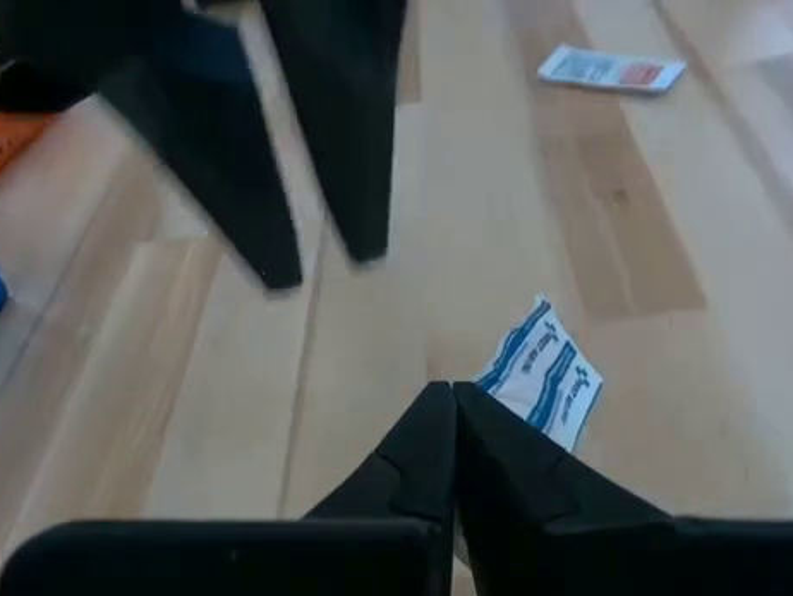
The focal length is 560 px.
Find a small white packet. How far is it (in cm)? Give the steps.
Pixel: (584, 67)
Edges: (545, 62), (675, 79)
Size in pixels = √((675 − 545)² + (79 − 62)²) = 131 px
True size ≈ 6.5 cm
Distance from the camera = focal length × true size / size in pixels = 560 × 6.5 / 131 = 27.8 cm
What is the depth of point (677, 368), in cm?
16.8
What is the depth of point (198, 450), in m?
0.18
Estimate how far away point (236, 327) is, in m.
0.21
